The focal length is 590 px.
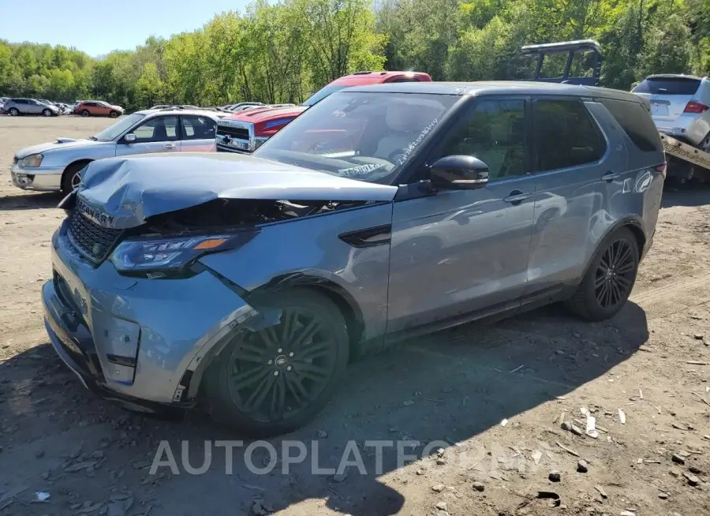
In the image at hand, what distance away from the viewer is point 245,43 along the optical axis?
57594 millimetres

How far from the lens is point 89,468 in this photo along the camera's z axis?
9.70 feet

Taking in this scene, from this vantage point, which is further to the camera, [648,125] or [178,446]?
[648,125]

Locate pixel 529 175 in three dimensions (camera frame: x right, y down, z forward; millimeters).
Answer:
(1230, -580, 4188)

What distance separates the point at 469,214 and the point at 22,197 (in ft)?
31.8

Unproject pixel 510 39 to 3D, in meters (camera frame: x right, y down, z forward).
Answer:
(14.25, -20.05, 54.69)

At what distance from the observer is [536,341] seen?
4691mm

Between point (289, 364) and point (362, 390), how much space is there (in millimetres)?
827

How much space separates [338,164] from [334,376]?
4.50ft

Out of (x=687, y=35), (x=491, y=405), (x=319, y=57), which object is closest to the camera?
(x=491, y=405)

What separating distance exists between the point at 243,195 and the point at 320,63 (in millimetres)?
53798

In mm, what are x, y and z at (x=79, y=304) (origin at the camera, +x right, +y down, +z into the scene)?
(-1449, 243, 3127)

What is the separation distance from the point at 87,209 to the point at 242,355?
1.26 m

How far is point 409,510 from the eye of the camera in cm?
277

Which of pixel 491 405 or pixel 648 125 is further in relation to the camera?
pixel 648 125

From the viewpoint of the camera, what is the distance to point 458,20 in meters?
67.6

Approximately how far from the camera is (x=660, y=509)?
2.85 m

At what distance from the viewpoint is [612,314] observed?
203 inches

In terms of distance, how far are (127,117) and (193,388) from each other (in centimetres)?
918

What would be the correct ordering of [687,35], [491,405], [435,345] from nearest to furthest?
1. [491,405]
2. [435,345]
3. [687,35]

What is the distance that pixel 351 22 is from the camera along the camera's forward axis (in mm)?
50906

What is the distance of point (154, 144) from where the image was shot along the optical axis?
10.4 meters

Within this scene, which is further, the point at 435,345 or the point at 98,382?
the point at 435,345
